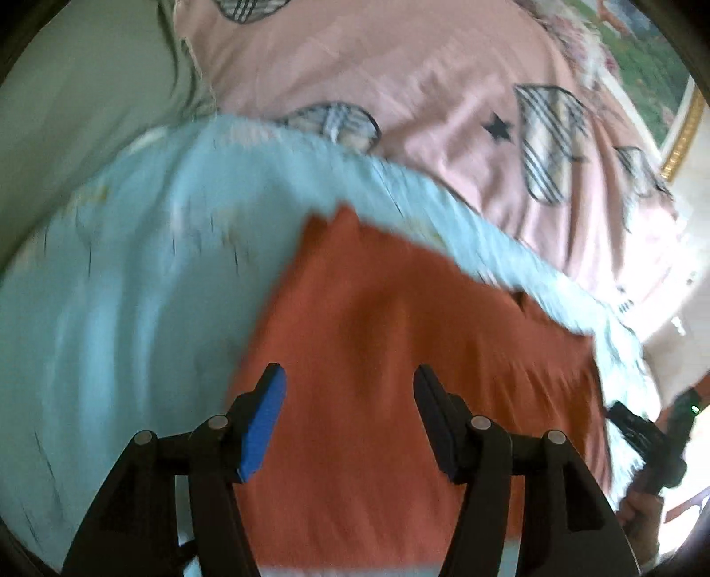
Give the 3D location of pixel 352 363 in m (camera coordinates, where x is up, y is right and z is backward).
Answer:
(-0.044, 0.001, -0.177)

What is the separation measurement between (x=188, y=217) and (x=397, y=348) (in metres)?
0.204

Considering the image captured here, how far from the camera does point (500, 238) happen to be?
382mm

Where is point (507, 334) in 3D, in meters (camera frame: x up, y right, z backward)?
(-0.041, 0.173, -0.263)

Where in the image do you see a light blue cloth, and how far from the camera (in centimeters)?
[132, 275], 15.6 centimeters

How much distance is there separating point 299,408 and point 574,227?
529 millimetres

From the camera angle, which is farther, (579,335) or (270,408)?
(579,335)

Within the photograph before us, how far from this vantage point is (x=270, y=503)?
110 millimetres

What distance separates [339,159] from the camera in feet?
1.044

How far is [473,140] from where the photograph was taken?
0.303m

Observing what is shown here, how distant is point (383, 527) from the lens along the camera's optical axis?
0.403 feet

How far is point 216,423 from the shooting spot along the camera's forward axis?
72mm

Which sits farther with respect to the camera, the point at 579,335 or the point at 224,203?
the point at 579,335

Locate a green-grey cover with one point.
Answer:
(66, 111)

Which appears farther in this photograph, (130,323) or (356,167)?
(356,167)

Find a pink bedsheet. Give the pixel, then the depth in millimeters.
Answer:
[422,89], 267 millimeters

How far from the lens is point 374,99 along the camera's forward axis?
11.31 inches

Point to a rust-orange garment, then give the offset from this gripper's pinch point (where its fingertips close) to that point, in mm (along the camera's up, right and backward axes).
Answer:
(399, 355), offset (-8, 37, -66)

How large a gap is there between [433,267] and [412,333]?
2.97 inches

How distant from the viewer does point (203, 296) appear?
17.5cm

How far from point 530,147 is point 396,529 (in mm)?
453
